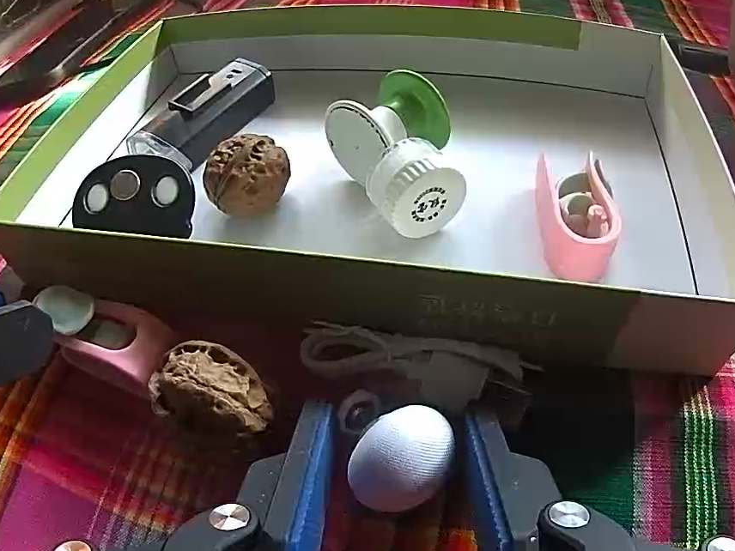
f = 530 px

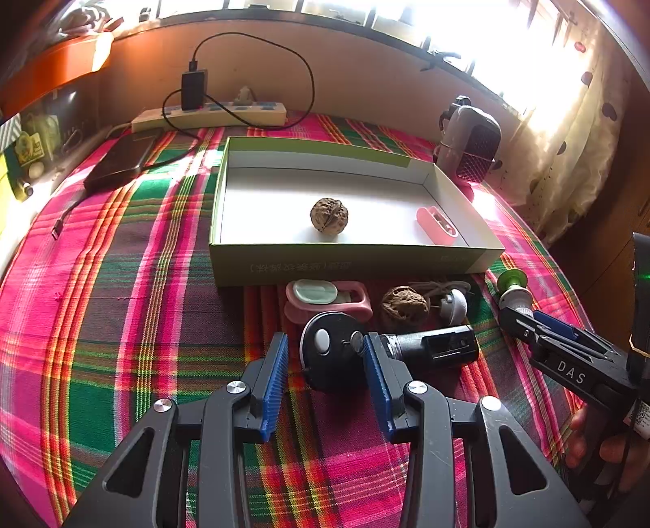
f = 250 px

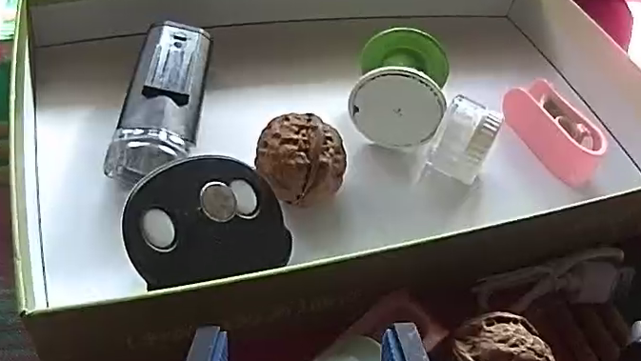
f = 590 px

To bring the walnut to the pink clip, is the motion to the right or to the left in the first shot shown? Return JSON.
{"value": "right"}
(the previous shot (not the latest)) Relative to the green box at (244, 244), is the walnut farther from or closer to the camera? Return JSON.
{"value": "farther"}
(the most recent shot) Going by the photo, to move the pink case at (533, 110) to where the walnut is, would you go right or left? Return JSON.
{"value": "left"}
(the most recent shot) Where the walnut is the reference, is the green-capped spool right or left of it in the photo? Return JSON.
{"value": "right"}
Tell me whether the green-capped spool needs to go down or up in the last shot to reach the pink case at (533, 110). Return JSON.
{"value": "down"}
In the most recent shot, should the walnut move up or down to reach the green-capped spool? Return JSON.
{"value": "up"}
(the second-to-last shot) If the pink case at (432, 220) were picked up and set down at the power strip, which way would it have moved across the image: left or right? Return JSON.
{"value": "left"}
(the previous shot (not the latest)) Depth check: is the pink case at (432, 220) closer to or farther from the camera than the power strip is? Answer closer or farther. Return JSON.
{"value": "closer"}
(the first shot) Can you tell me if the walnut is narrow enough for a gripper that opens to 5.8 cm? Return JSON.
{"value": true}
